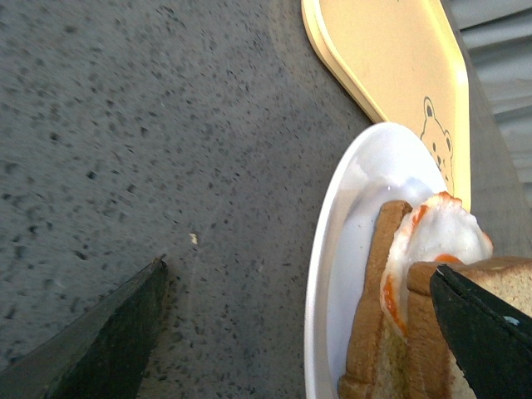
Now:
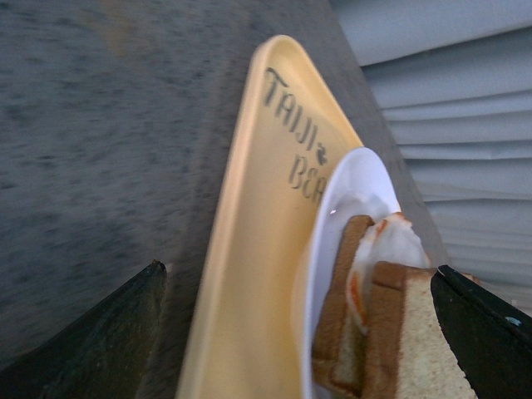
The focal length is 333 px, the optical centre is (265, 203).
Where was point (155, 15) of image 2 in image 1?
out of view
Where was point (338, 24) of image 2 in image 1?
out of view
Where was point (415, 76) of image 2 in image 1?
out of view
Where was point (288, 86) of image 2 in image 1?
out of view
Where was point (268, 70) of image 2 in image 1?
out of view
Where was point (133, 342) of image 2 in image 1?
on the gripper
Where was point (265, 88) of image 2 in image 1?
out of view
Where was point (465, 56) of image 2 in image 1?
out of view
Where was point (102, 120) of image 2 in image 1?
out of view
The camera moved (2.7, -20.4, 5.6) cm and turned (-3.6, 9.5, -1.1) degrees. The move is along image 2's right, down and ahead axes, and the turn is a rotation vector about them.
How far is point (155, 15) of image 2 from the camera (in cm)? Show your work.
Match in image 1: out of view, so can't triangulate
Depth by eye ~ 12.5 cm
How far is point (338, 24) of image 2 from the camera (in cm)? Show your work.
Match in image 1: out of view, so can't triangulate
Depth by eye ~ 28.9 cm
